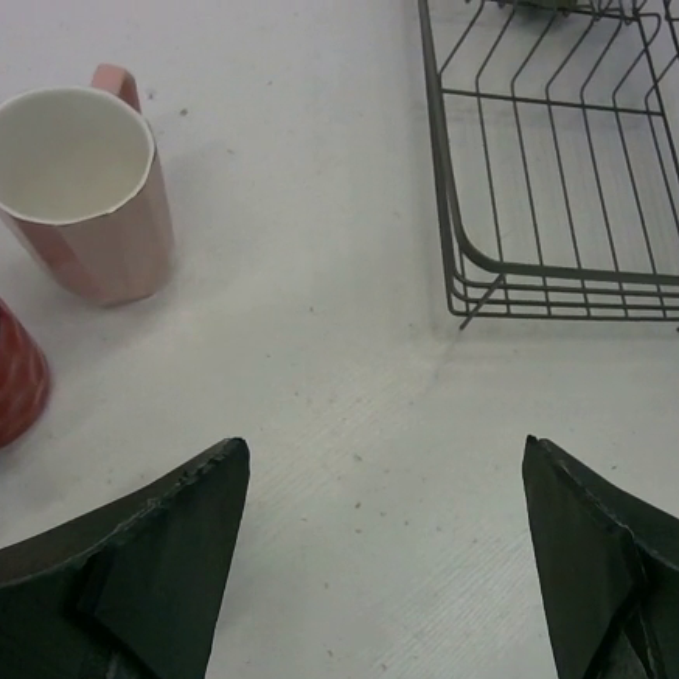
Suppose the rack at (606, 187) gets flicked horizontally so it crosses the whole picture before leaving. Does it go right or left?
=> left
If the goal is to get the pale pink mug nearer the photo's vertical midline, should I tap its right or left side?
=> left
